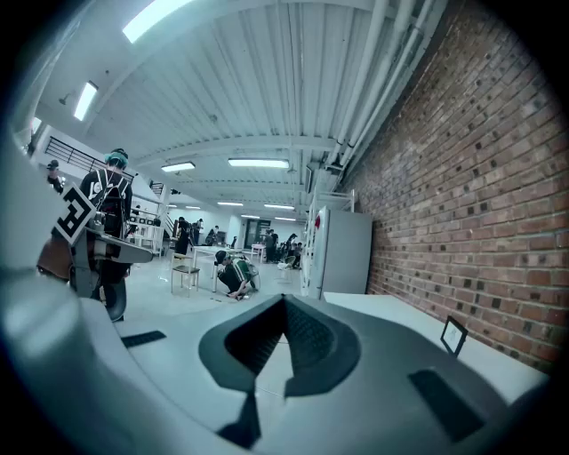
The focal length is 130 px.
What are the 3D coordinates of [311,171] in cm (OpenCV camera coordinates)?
(50.0, -121.1, 262.6)

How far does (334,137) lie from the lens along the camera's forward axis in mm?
1976

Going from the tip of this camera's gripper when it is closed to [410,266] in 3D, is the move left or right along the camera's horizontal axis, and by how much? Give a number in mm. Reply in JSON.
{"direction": "right", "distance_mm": 909}

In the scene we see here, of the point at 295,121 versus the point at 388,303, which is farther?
the point at 295,121

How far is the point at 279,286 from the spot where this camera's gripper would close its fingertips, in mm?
3308

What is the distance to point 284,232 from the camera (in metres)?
4.399

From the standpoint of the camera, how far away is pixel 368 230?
131.0 centimetres

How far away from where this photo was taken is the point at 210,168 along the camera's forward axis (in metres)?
3.260

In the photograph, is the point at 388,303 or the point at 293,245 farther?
the point at 293,245

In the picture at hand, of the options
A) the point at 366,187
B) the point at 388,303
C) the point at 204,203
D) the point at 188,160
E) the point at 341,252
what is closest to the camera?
the point at 388,303

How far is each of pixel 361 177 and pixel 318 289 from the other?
169.3 cm

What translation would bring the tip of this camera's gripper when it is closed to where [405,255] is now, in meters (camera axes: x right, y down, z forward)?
(0.921, 0.147, 0.726)

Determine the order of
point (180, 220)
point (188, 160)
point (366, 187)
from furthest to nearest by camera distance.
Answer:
1. point (180, 220)
2. point (188, 160)
3. point (366, 187)

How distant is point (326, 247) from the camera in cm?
130.5

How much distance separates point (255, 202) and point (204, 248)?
230.5cm

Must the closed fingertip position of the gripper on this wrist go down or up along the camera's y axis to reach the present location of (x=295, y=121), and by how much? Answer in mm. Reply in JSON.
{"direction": "up", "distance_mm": 1732}

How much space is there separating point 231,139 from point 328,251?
2.596 metres

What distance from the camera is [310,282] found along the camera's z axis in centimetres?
164.8

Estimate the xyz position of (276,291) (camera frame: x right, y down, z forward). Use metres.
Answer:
(-0.231, 1.358, 2.812)

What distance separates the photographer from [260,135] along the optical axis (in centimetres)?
212.5

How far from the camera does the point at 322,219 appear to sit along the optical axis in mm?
1423

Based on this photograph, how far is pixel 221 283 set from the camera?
8.893 feet

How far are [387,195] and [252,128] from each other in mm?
2278

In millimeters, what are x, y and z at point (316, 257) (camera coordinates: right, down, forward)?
(335, 325, 1536)

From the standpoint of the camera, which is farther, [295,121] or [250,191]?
[250,191]

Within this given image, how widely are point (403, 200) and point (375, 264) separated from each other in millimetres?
702

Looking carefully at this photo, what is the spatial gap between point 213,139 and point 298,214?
311.0cm
